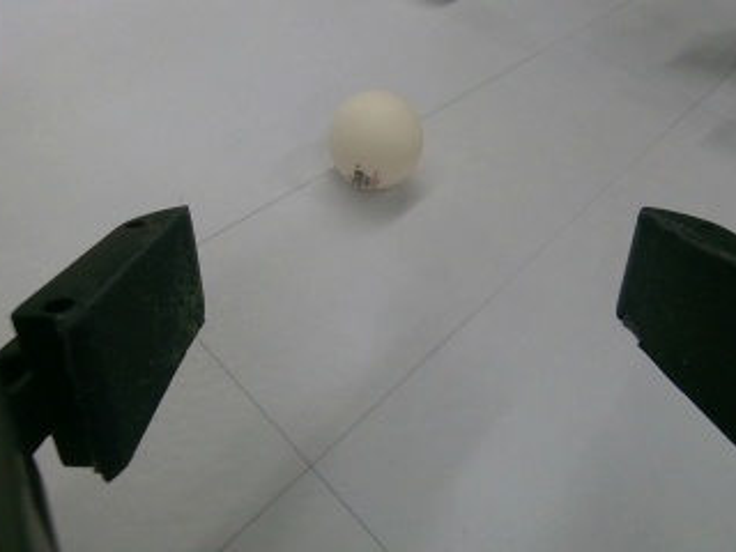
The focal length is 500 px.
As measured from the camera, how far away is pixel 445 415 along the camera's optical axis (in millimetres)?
158

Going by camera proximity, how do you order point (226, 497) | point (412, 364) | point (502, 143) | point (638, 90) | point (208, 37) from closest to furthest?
point (226, 497)
point (412, 364)
point (502, 143)
point (208, 37)
point (638, 90)

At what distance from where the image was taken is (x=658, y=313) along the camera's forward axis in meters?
0.087

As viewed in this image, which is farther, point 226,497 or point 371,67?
point 371,67

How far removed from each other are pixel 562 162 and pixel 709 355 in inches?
7.41

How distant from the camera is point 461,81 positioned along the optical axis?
0.279 m

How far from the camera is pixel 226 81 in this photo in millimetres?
253

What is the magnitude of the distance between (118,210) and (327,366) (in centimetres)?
10.4

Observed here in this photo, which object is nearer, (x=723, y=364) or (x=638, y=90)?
(x=723, y=364)

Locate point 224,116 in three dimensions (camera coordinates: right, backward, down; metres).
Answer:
(-0.068, -0.236, -0.076)

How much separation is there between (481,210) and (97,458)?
0.180 meters

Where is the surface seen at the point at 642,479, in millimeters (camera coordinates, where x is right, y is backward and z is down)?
(86, -153, 64)

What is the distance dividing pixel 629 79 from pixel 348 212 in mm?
220

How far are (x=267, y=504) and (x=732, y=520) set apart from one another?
139 mm

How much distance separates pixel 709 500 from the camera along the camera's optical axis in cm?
15.1

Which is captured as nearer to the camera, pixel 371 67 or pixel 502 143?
pixel 502 143

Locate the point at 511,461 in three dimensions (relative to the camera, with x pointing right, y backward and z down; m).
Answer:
(0.044, -0.152, 0.057)

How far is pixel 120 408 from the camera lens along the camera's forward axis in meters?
0.072

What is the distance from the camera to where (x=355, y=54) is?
0.932 feet

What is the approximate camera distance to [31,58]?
0.247m

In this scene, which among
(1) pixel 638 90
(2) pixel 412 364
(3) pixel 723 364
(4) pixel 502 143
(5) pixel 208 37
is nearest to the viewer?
(3) pixel 723 364

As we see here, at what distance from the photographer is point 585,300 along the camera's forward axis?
193mm

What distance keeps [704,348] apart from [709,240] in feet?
0.057
